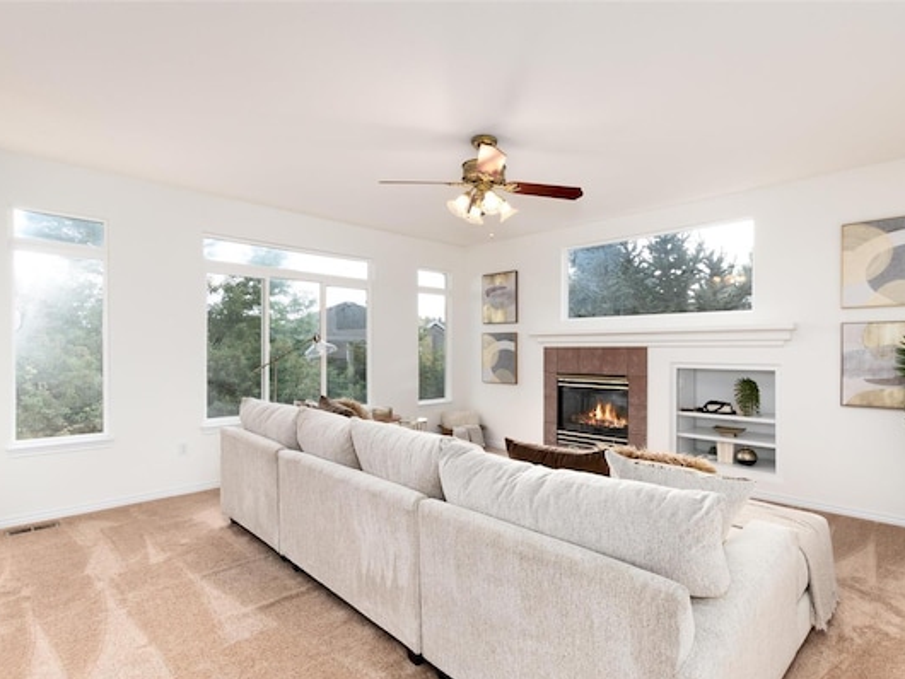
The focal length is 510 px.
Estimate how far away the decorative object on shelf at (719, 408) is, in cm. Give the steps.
Edges: (698, 407), (735, 409)
Real span: about 34.7 cm
Span in the image = sqrt((735 - 698)^2 + (409 - 407)^2) = 37 px
Depth = focal length * real span / span in the image = 510 * 34.7 / 37 = 478.3 cm
